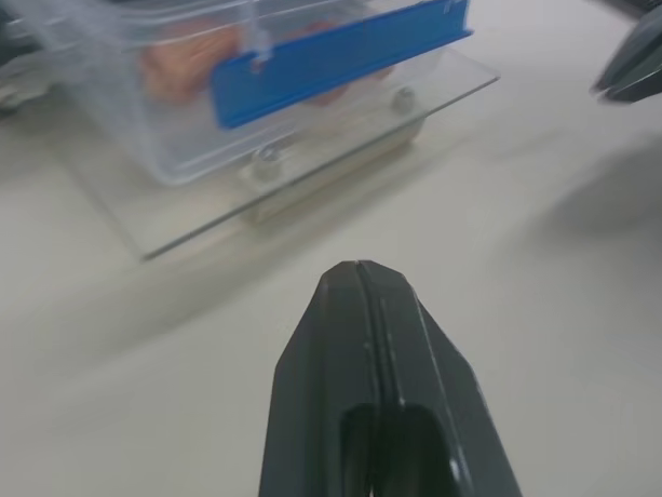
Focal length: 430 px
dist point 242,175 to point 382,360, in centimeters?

I get 16.0 centimeters.

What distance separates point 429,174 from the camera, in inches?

That's 9.0 inches.

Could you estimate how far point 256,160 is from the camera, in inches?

About 8.3 inches.

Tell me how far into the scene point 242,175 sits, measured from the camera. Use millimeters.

206 millimeters or so.

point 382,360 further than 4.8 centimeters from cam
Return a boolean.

True

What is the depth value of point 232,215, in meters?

I'd estimate 0.193 meters.

